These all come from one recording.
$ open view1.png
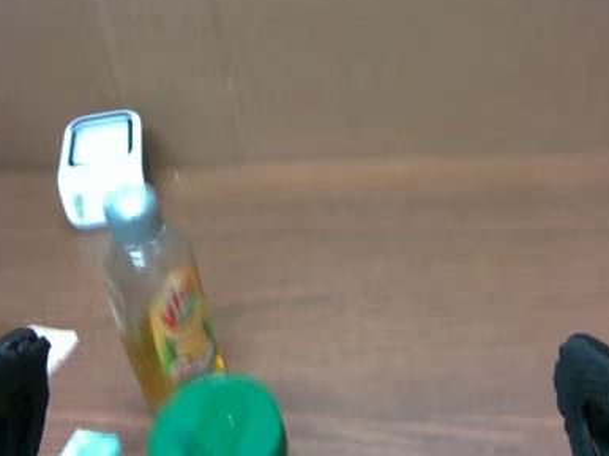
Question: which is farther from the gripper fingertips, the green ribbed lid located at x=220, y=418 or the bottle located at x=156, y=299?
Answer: The bottle.

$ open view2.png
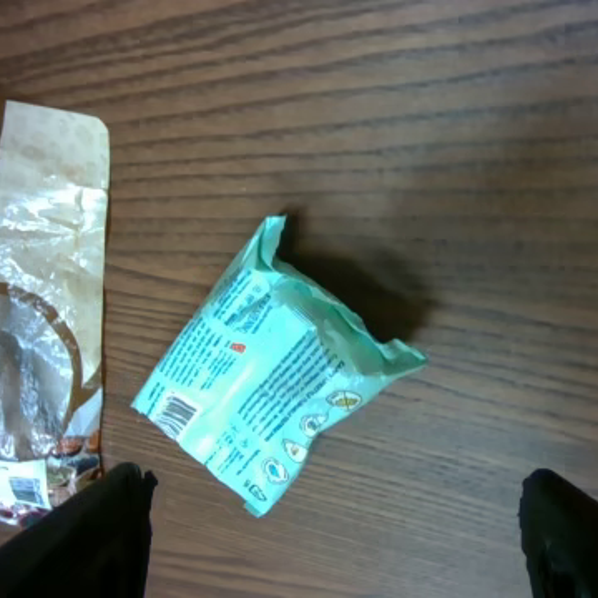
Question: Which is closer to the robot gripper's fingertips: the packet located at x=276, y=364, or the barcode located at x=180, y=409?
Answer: The packet.

